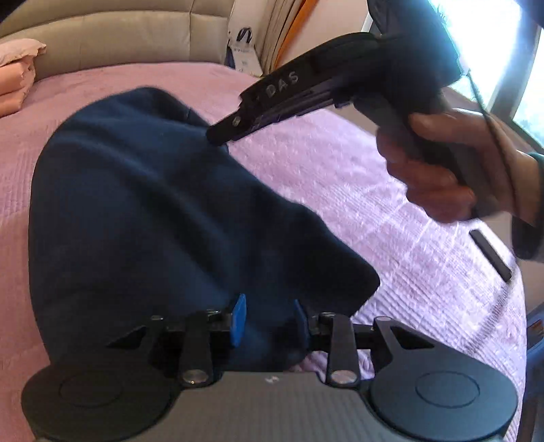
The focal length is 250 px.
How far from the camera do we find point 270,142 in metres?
0.535

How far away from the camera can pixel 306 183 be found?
1.441 ft

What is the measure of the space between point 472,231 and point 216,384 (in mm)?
741

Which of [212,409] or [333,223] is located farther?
[333,223]

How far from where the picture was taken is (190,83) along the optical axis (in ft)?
2.664

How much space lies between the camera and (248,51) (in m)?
1.598

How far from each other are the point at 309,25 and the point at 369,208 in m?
1.733

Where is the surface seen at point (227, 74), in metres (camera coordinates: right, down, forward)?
(-0.208, -0.845, 1.079)

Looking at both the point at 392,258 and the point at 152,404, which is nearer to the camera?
the point at 152,404

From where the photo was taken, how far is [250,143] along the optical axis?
50.5 centimetres

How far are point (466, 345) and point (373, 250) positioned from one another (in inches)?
8.59

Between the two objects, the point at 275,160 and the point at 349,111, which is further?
the point at 349,111

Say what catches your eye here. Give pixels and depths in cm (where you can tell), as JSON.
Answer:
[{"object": "dark navy fabric garment", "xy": [153, 211]}, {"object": "pink quilted bed", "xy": [391, 204], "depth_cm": 48.3}]

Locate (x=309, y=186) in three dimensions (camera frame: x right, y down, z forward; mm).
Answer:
(72, -96, 437)

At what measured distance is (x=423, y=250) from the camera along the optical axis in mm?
396

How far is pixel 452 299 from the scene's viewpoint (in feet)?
1.076

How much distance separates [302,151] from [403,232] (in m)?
0.281

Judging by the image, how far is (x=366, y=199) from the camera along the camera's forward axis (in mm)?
464
